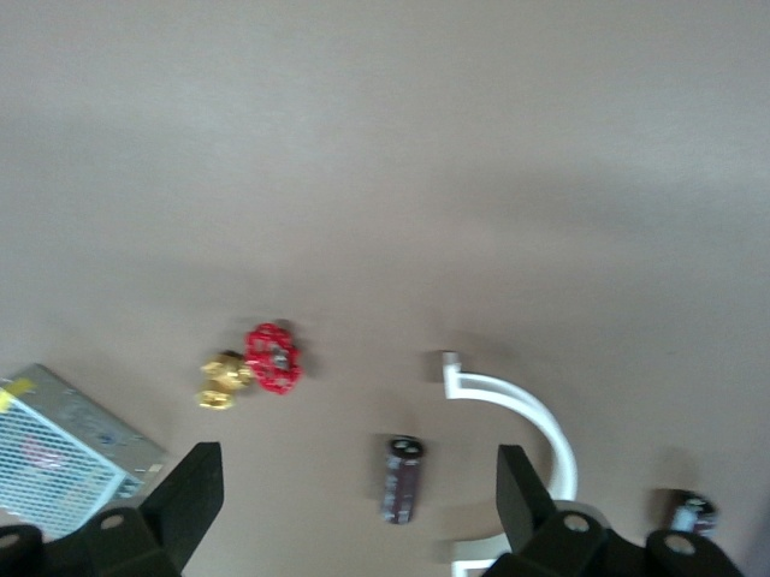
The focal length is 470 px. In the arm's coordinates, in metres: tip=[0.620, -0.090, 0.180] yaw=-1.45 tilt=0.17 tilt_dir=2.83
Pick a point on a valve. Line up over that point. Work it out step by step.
Valve: at (274, 357)
Going straight down, the gripper lands at: (393, 316)
Gap right in the image ≈ -0.080 m
Gap up in the image ≈ -0.020 m
Image right, in the arm's axes = (cos(yaw), sin(yaw)) = (cos(-1.45), sin(-1.45)) = (0.121, -0.993)
Image up, in the arm's axes = (-sin(yaw), cos(yaw)) = (0.993, 0.121)
Move = gap right × image right + gap up × image up = -0.080 × (0.121, -0.993) + (-0.020) × (0.993, 0.121) = (-0.030, 0.077) m
Goal = tip + move = (0.620, -0.090) + (-0.030, 0.077) = (0.590, -0.013) m
Length of the move = √((-0.030)² + 0.077²) = 0.083 m
Lined up before moving (within 0.02 m)? 0.083 ≥ 0.02, so no
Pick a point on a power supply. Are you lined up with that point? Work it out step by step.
Power supply: at (59, 451)
Going straight down, the gripper lands at: (393, 316)
Gap right in the image ≈ -0.258 m
Gap up in the image ≈ -0.101 m
Image right, in the arm's axes = (cos(yaw), sin(yaw)) = (cos(-1.45), sin(-1.45)) = (0.121, -0.993)
Image up, in the arm's axes = (-sin(yaw), cos(yaw)) = (0.993, 0.121)
Move = gap right × image right + gap up × image up = -0.258 × (0.121, -0.993) + (-0.101) × (0.993, 0.121) = (-0.132, 0.244) m
Goal = tip + move = (0.620, -0.090) + (-0.132, 0.244) = (0.488, 0.154) m
Length of the move = √((-0.132)² + 0.244²) = 0.277 m
Lined up (within 0.02 m)? 0.277 ≥ 0.02, so no
